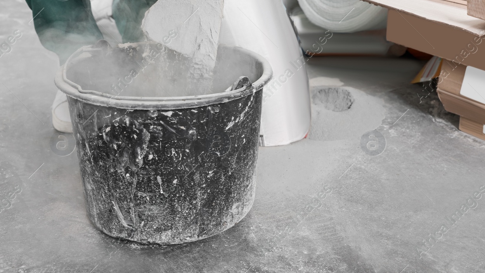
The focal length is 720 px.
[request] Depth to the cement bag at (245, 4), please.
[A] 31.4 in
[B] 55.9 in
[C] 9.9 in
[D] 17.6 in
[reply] B
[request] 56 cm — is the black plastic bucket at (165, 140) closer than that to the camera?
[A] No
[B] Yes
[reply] A
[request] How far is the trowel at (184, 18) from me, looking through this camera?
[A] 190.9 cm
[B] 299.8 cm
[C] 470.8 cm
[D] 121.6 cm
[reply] D
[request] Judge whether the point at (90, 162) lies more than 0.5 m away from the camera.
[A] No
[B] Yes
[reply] B
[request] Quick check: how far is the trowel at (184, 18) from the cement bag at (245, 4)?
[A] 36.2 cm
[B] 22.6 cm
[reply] B
